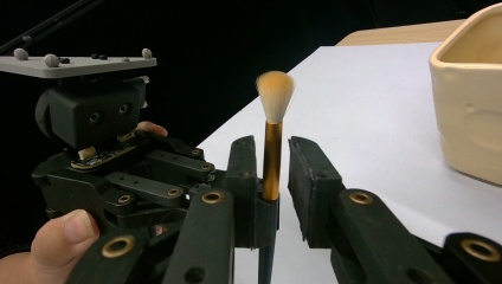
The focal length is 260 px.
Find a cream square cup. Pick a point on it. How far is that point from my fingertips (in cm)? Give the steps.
Where the fingertips would meet: at (270, 156), depth ≈ 11.2 cm
Cream square cup: at (465, 57), depth ≈ 19.8 cm
Ahead = object depth − fingertip depth = 19.8 − 11.2 = 8.6 cm
Right of the fingertips ≈ 15.8 cm
Down from the fingertips ≈ -7.2 cm
Straight-line distance = √(ahead² + right² + down²) = √(8.6² + 15.8² + (-7.2)²) = 19.4 cm
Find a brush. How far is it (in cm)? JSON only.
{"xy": [274, 81], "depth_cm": 8.8}
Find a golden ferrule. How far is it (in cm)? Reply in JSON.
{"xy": [272, 127], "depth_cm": 9.5}
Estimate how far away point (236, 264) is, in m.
0.264
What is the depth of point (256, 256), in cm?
26.0
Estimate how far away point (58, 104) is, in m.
0.123
